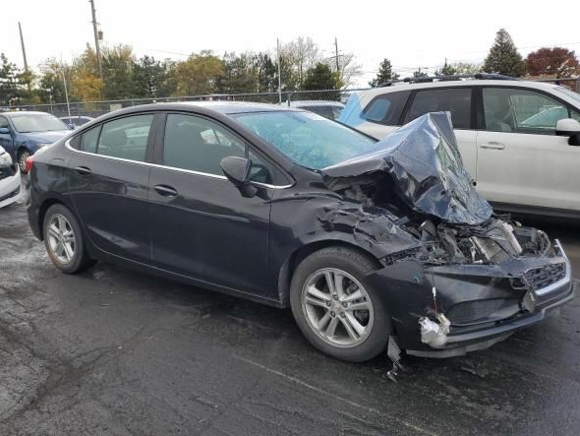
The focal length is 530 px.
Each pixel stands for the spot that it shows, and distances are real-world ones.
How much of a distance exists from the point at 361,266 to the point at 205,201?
1301 millimetres

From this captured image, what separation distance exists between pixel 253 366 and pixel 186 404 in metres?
0.54

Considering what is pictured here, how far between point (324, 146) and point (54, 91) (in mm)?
58029

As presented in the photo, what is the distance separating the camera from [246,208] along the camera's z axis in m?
3.61

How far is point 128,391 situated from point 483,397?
2.02 metres

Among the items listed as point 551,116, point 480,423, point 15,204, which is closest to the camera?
point 480,423

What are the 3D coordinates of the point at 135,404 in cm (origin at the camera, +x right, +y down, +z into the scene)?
(-86, 104, 293)

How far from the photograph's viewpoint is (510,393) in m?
2.98

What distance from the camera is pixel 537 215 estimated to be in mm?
5835

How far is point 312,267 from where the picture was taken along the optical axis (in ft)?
10.9

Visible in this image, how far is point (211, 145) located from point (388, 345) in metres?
1.93

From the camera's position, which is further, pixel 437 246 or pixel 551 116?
pixel 551 116

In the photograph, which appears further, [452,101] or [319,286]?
[452,101]

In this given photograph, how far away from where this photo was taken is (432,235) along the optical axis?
10.6 ft

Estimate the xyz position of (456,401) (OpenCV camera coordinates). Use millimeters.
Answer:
(917, 1007, 2916)

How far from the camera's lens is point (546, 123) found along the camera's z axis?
19.3 ft

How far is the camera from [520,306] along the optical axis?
3.08 meters

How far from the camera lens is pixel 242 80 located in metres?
48.0

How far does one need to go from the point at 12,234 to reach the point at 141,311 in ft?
12.2

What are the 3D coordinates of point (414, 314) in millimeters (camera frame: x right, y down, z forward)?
(696, 539, 2965)

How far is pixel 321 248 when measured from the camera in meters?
3.32

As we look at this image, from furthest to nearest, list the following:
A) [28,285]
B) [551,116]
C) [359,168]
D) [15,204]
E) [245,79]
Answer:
[245,79] → [15,204] → [551,116] → [28,285] → [359,168]

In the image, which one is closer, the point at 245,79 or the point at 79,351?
the point at 79,351
